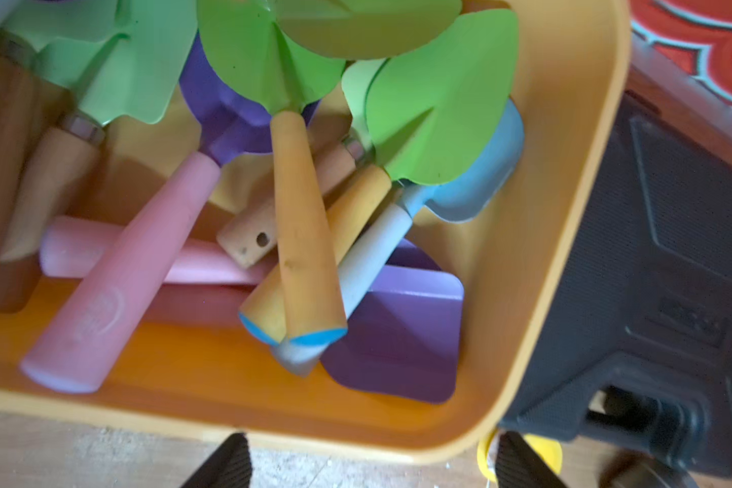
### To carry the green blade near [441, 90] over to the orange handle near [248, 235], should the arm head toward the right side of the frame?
no

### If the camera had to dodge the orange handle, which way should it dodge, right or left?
right

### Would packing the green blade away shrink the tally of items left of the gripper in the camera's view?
no

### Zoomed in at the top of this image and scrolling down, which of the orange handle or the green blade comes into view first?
the green blade

